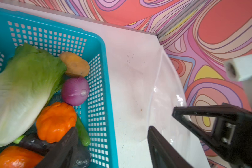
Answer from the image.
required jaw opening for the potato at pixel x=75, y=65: 57 millimetres.
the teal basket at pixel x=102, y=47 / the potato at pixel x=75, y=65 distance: 88 millimetres.
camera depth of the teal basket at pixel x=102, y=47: 293 millimetres.
